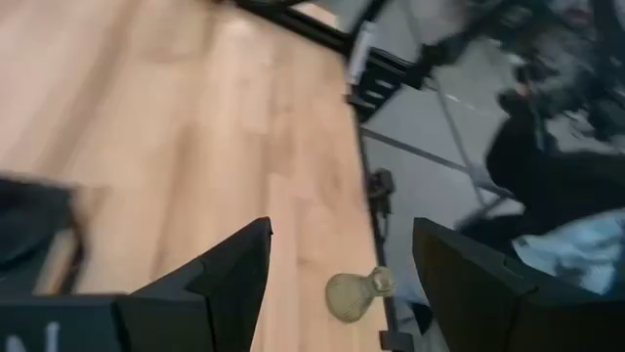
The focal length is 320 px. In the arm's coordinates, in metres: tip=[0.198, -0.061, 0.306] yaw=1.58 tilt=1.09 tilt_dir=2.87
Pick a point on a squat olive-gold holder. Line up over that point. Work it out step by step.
Squat olive-gold holder: at (354, 294)
Spot straight below the gripper: below the image
Gap right in the image: about 0.197 m
Gap up in the image: about 0.090 m
Image right, in the arm's axes = (cos(yaw), sin(yaw)) = (cos(1.58), sin(1.58)) = (-0.009, 1.000)
Image up, in the arm's axes = (-sin(yaw), cos(yaw)) = (-1.000, -0.009)
Move = gap right * image right + gap up * image up = 0.197 * (-0.009, 1.000) + 0.090 * (-1.000, -0.009) = (-0.092, 0.196) m
Goal = tip + move = (0.198, -0.061) + (-0.092, 0.196) = (0.106, 0.135) m
Distance to move = sqrt((-0.092)^2 + 0.196^2) = 0.217 m
Lined up already (within 0.02 m)? 0.217 >= 0.02, so no
